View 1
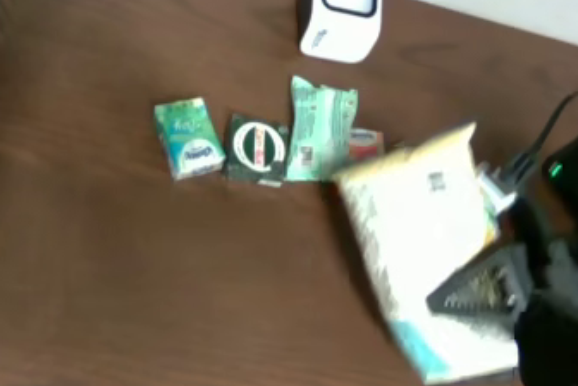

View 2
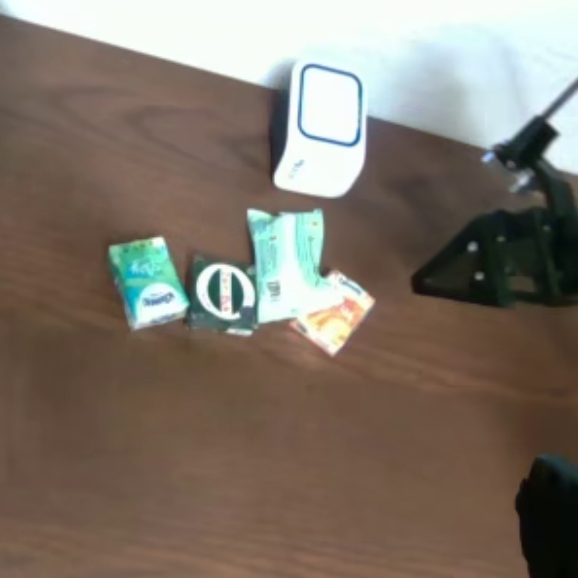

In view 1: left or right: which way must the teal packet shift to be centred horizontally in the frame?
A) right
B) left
A)
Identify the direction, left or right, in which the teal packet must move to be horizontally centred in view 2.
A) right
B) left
A)
